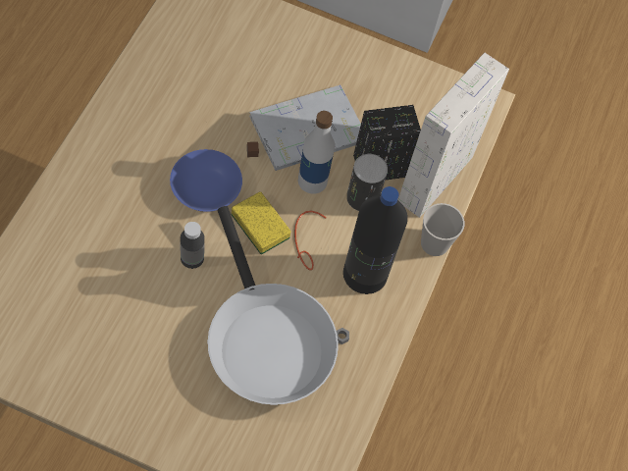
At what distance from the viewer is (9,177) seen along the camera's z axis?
3.234 metres

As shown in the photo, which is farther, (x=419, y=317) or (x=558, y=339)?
(x=558, y=339)

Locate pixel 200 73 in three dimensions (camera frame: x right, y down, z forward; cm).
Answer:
(-24.0, -34.4, 240.0)

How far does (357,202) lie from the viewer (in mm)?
2250

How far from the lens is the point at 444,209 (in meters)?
2.210

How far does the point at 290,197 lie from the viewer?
2279 mm

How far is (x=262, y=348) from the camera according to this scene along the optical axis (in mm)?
2115

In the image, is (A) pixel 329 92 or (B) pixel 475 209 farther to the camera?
(B) pixel 475 209

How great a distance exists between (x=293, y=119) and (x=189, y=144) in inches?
8.75

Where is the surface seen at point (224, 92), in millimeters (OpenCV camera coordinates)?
(-189, -300, 2383)

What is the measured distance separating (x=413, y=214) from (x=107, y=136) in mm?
641

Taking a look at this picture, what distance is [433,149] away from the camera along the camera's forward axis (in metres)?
2.084

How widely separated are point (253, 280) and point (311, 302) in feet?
0.385

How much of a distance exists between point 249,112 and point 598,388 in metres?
1.362

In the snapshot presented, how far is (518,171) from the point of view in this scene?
341.4 centimetres

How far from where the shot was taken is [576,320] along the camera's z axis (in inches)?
125.83

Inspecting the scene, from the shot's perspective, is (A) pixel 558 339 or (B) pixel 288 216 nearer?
(B) pixel 288 216
